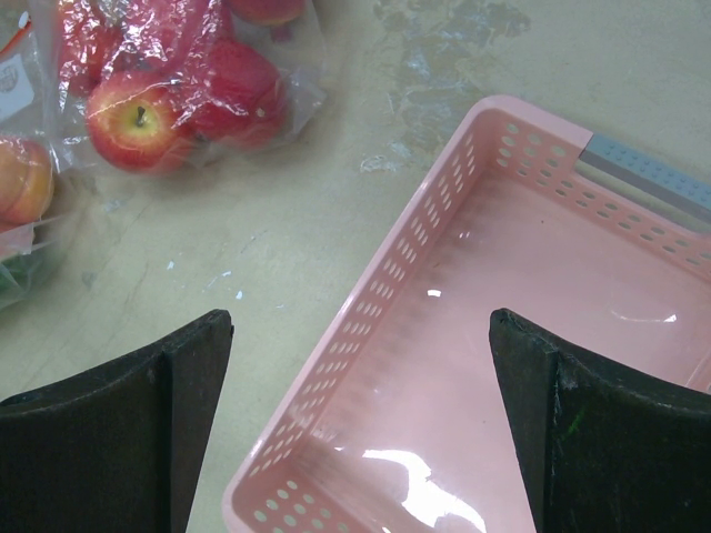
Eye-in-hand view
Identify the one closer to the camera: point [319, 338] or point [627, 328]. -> Point [627, 328].
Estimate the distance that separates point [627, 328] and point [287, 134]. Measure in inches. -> Approximately 11.0 inches.
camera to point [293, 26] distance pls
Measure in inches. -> Approximately 14.4 inches.
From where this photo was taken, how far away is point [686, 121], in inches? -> Approximately 11.7 inches.
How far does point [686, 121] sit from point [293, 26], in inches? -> Approximately 12.1 inches.
